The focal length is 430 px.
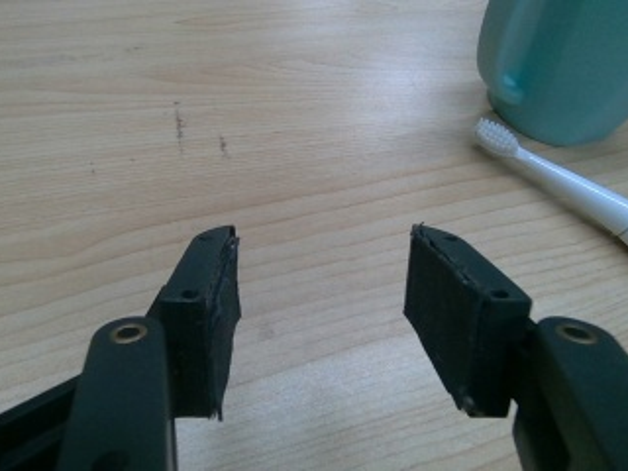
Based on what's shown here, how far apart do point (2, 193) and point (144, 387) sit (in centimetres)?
17.4

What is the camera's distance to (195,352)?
73mm

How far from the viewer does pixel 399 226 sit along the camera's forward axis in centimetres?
19.7

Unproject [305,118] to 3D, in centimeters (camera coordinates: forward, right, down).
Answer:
(23.1, -0.5, -6.3)

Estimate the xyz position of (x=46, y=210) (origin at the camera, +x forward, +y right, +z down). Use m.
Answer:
(0.177, -0.117, -0.011)

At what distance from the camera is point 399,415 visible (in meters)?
0.150

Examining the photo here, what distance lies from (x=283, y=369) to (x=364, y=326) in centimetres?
3.6

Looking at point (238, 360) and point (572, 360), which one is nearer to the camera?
point (572, 360)

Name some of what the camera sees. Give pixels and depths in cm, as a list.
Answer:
- cup (583, 59): 19.9 cm

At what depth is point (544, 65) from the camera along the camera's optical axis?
20.8 cm

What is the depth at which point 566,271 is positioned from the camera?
194 mm

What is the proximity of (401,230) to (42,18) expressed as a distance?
25.8 centimetres

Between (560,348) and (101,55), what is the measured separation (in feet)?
0.882

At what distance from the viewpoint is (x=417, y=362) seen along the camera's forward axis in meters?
0.162

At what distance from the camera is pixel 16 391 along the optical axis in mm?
136

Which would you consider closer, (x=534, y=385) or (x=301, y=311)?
(x=534, y=385)

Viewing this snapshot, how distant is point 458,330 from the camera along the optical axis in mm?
83

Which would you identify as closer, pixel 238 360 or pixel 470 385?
pixel 470 385
